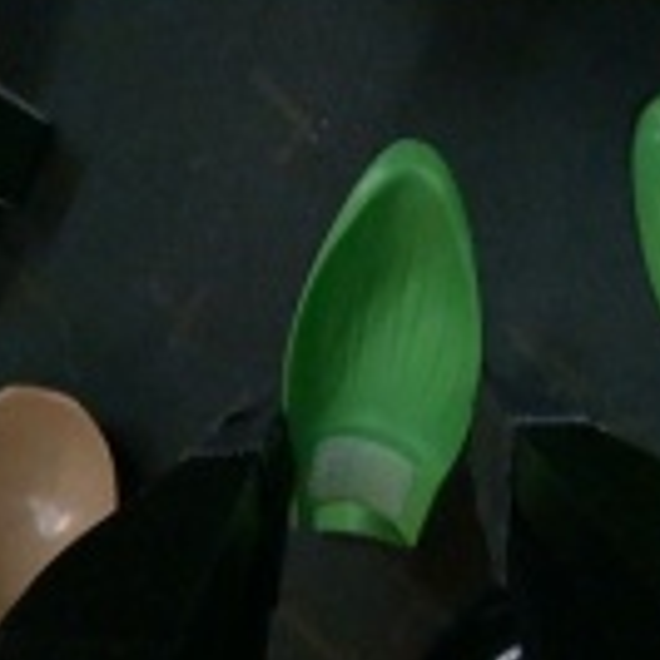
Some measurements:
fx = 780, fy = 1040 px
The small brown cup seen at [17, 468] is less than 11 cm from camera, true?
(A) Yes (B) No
(B)
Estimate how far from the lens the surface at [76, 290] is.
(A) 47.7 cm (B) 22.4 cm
(B)
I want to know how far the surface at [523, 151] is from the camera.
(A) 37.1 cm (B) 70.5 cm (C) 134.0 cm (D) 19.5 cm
(D)
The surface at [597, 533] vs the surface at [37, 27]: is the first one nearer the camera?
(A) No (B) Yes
(B)
